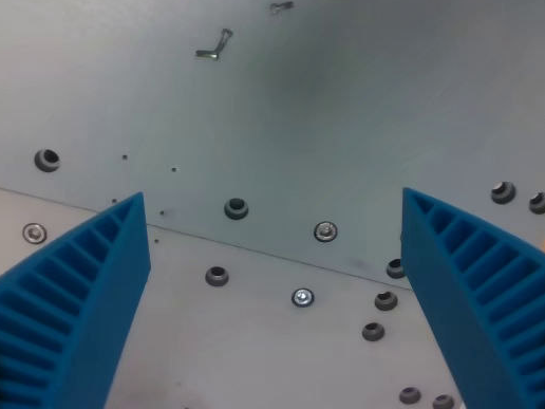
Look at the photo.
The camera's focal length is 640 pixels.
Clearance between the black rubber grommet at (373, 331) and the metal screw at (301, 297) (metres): 0.049
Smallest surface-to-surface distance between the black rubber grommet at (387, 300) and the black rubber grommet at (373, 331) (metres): 0.013
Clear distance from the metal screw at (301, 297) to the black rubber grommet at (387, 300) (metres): 0.048
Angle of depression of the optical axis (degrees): 65
